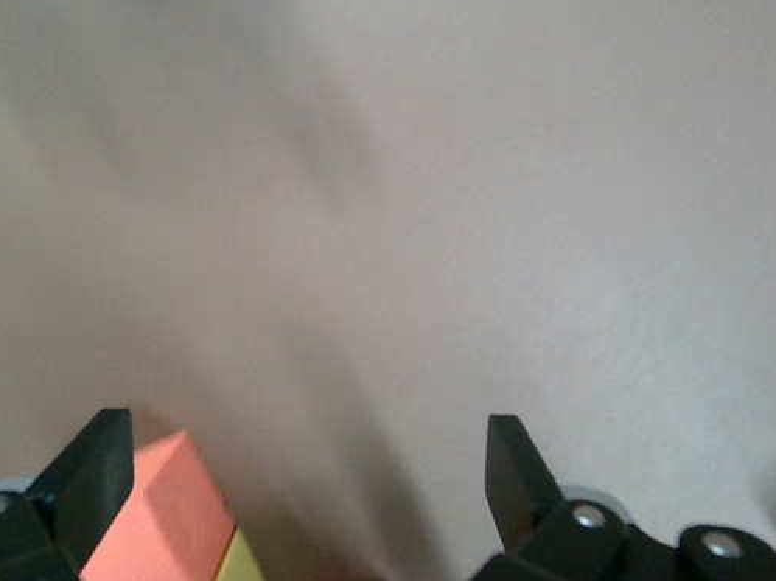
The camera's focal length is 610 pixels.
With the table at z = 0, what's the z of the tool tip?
Roughly 0.150 m.

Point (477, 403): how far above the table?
Roughly 0.000 m.

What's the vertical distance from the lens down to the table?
Roughly 0.302 m.

